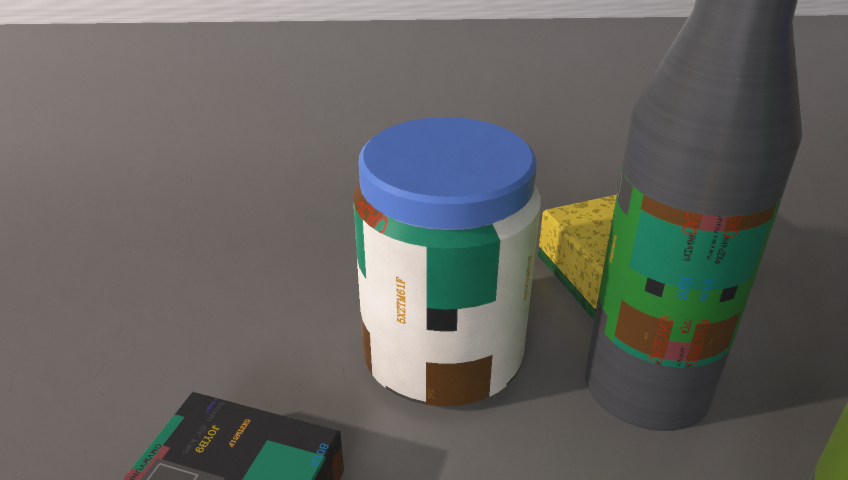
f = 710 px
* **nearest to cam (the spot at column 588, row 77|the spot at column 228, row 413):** the spot at column 228, row 413
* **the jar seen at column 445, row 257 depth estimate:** 10.8 inches
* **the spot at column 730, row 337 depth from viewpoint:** 11.6 inches
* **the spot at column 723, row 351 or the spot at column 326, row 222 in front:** the spot at column 723, row 351
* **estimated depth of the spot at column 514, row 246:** 11.1 inches
